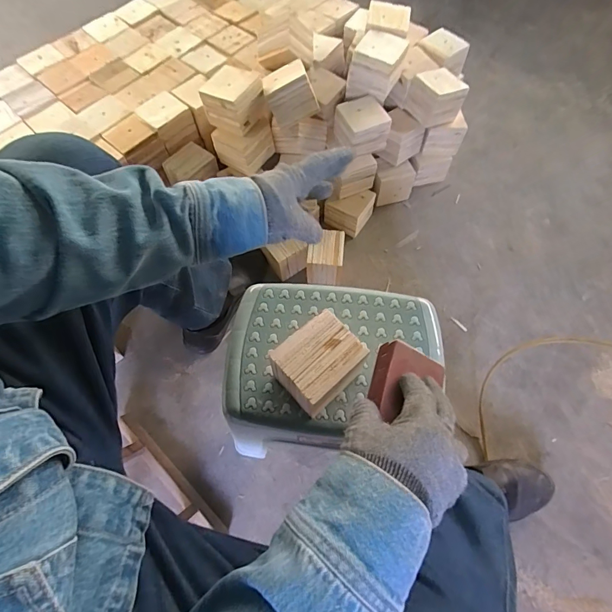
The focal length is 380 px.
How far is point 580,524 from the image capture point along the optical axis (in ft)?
2.327

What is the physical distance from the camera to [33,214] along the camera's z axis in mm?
297

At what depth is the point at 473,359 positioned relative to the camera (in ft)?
2.762

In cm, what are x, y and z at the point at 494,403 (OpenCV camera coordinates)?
(39.3, 20.4, 79.4)

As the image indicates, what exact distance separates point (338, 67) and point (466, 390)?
847 mm

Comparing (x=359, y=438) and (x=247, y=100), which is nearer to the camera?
(x=359, y=438)

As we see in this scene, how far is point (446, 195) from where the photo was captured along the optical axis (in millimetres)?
1058

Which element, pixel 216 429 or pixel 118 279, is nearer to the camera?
pixel 118 279

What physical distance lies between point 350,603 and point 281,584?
0.147ft

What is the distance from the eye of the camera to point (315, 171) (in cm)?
42.2

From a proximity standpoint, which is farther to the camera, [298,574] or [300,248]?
[300,248]

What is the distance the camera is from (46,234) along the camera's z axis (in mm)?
300

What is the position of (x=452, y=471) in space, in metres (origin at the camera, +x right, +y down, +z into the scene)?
(0.120, 0.136, 0.313)

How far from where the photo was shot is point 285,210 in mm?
388

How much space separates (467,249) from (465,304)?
0.526 ft

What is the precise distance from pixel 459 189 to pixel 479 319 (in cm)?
42.0

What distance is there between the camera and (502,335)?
2.841 ft

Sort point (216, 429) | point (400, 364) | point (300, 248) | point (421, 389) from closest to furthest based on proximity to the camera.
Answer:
point (421, 389) < point (400, 364) < point (216, 429) < point (300, 248)

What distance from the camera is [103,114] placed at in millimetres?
865

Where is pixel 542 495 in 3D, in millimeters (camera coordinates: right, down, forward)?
(417, 334, 671)

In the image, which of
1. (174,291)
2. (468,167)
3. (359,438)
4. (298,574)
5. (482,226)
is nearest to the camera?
(298,574)

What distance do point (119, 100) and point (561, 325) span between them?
115.3 centimetres

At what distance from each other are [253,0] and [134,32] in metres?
0.381
